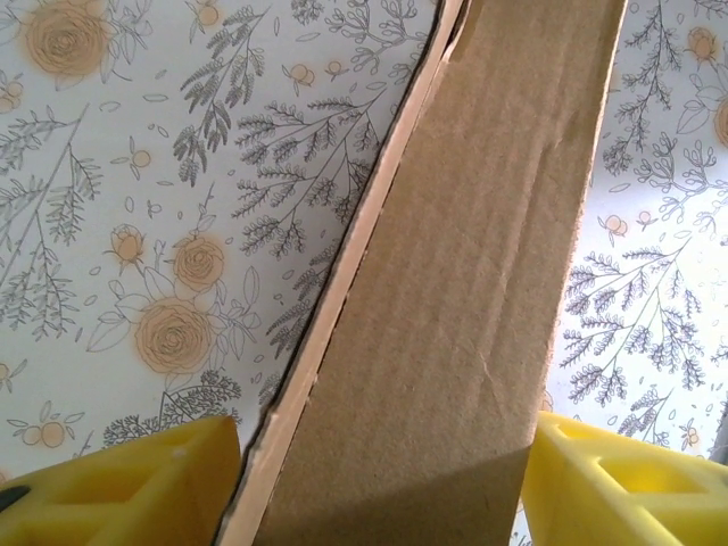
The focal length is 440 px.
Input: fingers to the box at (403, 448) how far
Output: The gap is 0.8 inches.
